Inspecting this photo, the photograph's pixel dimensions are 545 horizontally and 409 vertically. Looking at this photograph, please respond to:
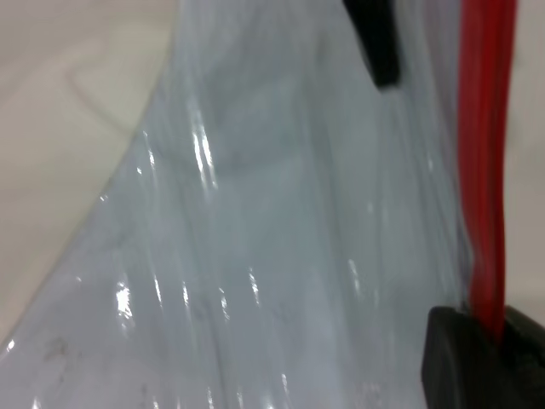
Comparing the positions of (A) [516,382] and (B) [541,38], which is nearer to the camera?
(A) [516,382]

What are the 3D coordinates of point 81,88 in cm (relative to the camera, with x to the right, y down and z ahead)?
(-10.5, -6.8, 29.5)

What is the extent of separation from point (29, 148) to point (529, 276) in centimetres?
26.5

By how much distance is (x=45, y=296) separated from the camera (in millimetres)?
274

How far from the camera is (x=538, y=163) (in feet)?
0.801

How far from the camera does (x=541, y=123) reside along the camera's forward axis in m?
0.248

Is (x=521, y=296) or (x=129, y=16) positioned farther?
(x=129, y=16)

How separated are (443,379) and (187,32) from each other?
0.806 feet

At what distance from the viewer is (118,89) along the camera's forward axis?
11.46 inches

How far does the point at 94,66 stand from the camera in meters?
0.297

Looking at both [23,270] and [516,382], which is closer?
[516,382]

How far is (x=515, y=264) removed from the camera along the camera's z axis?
237 millimetres

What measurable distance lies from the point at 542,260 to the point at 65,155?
9.72 inches

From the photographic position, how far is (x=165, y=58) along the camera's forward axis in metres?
0.290

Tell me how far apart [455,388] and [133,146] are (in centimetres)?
22.8

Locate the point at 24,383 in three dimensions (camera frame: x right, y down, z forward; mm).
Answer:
(-124, 89, 267)

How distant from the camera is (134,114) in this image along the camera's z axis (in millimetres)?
287
